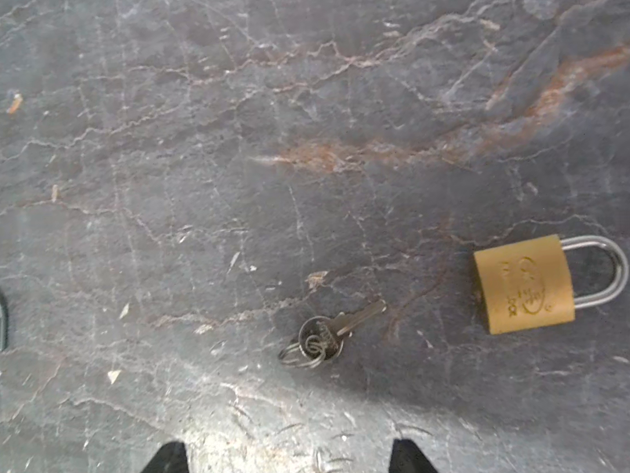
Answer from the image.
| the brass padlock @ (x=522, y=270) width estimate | 2.4 centimetres. |
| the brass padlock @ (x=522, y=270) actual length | 4.3 centimetres. |
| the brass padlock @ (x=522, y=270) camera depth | 11.6 centimetres. |
